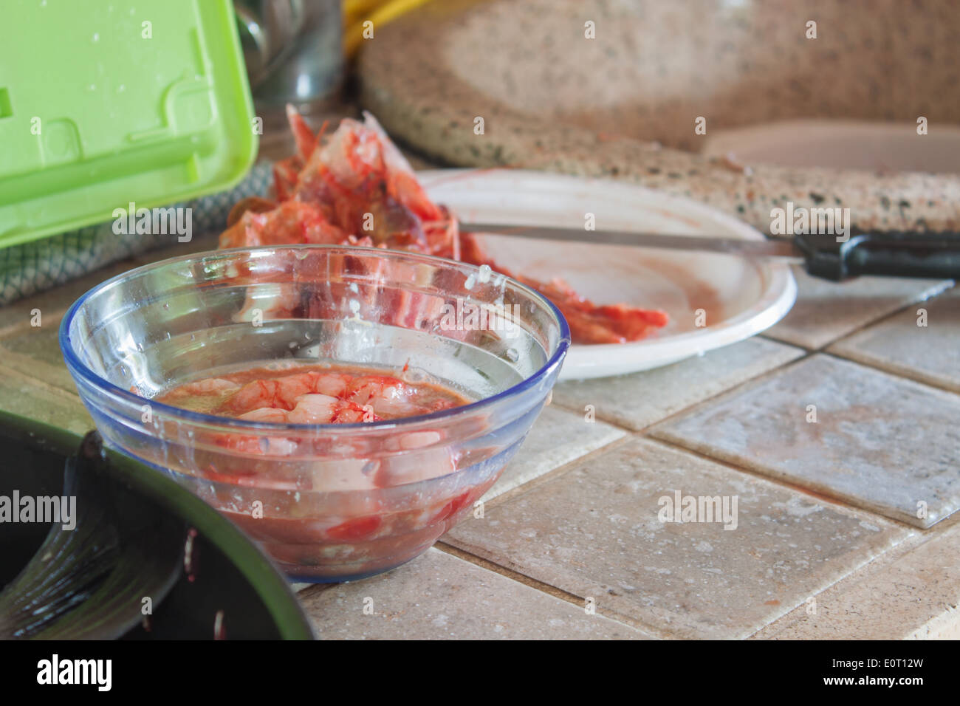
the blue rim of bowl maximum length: 0.125 m.
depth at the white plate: 0.651 m.
